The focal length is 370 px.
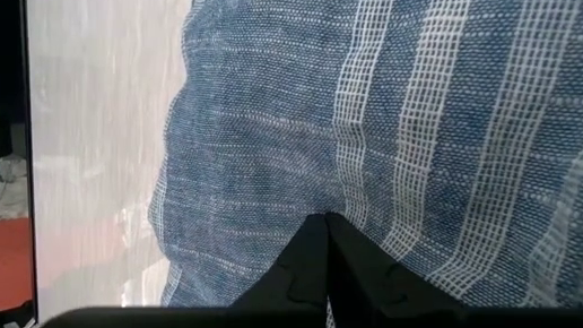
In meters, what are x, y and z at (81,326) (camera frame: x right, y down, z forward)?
(-0.020, 0.016, 0.035)

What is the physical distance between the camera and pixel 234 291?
144 mm

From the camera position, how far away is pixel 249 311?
0.036 meters

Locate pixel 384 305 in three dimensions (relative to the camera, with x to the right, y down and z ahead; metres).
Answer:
(0.015, 0.023, 0.059)

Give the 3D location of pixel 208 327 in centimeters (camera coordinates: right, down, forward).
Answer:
(-0.8, 1.6, 3.5)

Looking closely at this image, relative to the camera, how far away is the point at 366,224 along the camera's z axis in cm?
10.7

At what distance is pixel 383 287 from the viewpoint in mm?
64

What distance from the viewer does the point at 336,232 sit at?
91 millimetres

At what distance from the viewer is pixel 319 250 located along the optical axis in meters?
0.080

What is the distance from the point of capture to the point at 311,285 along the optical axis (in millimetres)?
65

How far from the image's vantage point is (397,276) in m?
0.068

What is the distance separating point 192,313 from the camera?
35 mm
